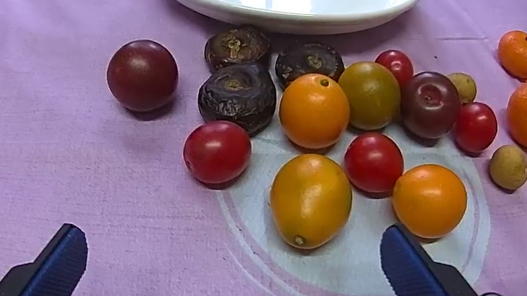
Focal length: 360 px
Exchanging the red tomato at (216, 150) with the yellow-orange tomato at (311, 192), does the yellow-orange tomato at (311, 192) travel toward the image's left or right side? Left.
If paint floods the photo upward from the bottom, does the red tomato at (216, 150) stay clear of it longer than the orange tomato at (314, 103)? No.
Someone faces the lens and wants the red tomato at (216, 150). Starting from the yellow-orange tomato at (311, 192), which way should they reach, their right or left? Right.
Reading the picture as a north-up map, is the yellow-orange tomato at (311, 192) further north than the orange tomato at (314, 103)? No.
